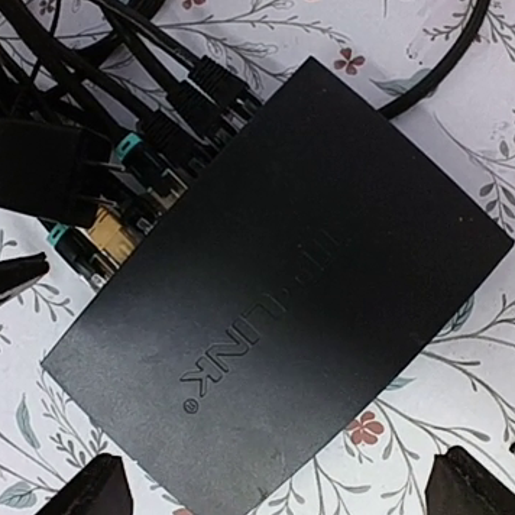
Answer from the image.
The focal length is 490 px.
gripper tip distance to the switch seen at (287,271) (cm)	8.4
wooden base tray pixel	not in this picture
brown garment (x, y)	not in view
